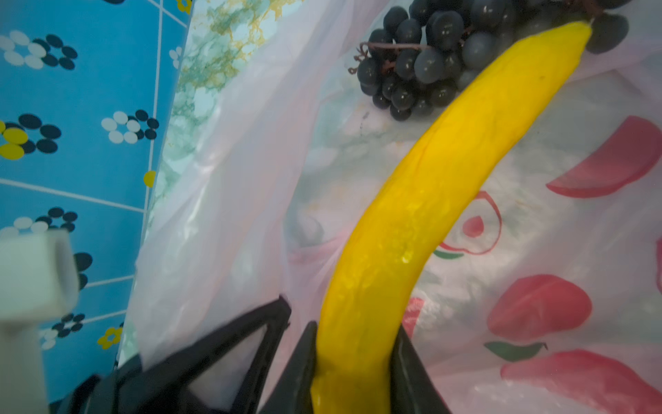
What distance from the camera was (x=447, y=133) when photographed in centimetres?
7.6

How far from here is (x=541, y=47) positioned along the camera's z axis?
0.080 m

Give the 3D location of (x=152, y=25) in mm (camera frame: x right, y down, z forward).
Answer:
(-328, -274, 385)

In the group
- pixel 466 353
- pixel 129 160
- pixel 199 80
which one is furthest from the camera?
pixel 129 160

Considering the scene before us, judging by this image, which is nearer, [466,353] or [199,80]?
[466,353]

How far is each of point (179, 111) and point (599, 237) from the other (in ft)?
1.575

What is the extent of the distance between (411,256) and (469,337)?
0.464ft

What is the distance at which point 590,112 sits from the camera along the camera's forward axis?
0.511 ft

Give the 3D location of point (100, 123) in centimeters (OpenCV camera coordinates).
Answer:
(-37.2, -10.8, 34.6)

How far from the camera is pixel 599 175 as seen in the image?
0.150m

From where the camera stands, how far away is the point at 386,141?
0.211 metres

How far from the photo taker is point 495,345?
16.3cm

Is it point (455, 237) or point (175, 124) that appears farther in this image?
point (175, 124)

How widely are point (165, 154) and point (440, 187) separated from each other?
1.363 feet

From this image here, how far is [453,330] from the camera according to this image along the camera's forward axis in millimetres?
174

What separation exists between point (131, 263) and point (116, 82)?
276mm

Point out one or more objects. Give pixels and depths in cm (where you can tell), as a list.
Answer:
- banana (447, 171): 7.3 cm
- plastic bag (233, 179)

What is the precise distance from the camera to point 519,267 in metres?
0.162
